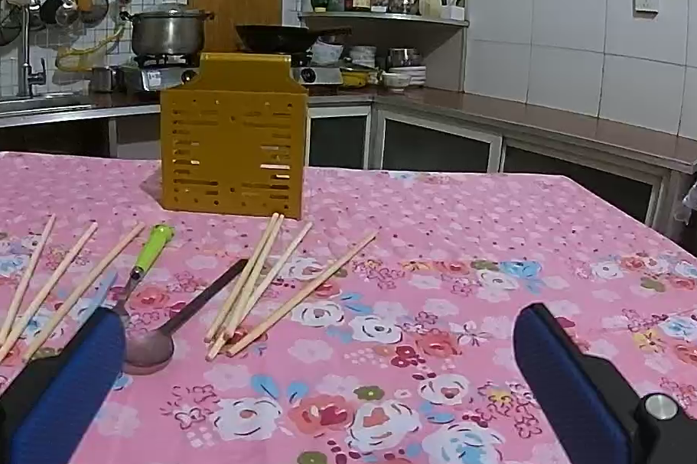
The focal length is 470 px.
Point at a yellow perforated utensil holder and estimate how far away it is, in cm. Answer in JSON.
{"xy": [236, 124], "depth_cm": 47.4}
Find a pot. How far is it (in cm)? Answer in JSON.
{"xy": [172, 27], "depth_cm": 139.1}
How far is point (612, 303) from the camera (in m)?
0.322
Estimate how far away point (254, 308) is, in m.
0.320
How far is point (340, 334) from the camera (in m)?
0.296
